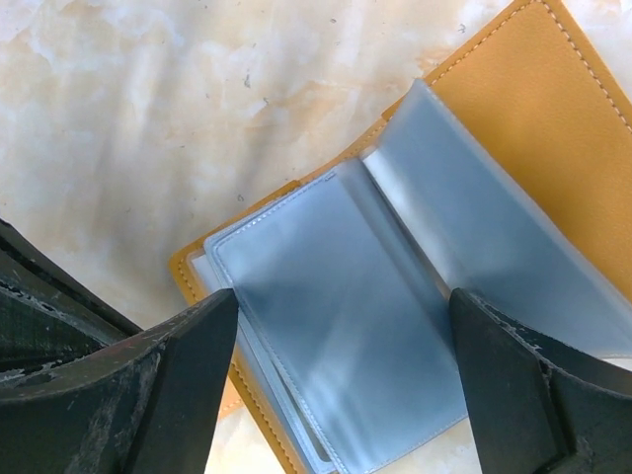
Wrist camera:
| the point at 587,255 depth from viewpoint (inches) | 5.1 |
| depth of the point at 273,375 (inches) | 5.8 |
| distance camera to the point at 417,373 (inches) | 5.4 |
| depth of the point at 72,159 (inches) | 7.8 |
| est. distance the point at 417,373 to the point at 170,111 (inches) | 5.6 |
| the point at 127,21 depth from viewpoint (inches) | 7.4 |
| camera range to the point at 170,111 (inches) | 7.2 |
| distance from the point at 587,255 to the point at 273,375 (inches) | 4.4 |
